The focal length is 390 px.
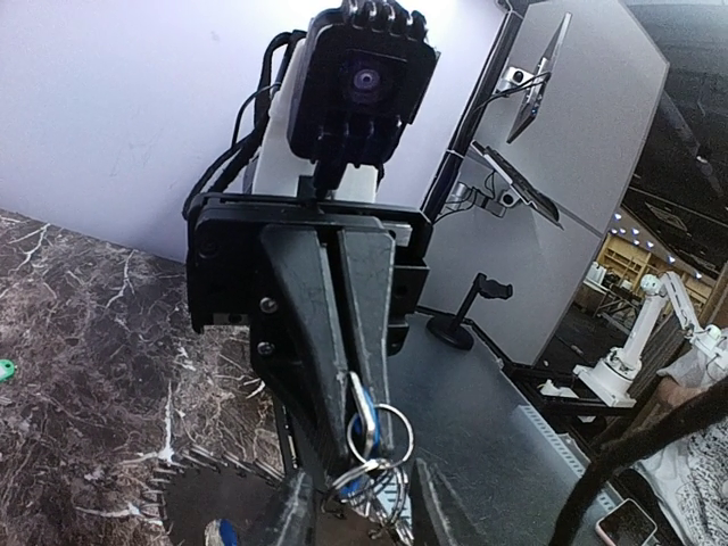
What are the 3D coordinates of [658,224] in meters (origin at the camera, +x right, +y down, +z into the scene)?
(3.986, -0.657, 4.031)

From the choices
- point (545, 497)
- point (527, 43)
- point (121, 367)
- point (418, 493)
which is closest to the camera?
point (418, 493)

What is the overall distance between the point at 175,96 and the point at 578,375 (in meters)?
1.082

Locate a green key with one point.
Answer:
(5, 370)

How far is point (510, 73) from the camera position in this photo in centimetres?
70.0

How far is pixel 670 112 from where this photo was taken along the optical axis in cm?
269.2

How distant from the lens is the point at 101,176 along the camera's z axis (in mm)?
605

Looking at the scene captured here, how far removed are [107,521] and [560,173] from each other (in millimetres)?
1309

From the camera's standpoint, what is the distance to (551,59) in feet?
1.948

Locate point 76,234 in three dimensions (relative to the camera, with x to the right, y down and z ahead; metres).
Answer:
(-0.479, -0.068, 0.553)

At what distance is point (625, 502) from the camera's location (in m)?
0.434

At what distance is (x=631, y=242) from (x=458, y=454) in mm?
5053

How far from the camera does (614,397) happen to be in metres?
0.762

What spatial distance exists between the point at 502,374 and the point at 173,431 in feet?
2.116

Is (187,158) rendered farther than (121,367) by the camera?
Yes

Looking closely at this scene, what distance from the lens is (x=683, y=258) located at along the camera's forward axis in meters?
4.059

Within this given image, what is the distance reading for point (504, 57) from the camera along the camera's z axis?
68.4cm

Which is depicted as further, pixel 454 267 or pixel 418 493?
pixel 454 267

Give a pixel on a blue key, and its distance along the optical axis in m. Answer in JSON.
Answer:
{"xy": [369, 419], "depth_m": 0.095}
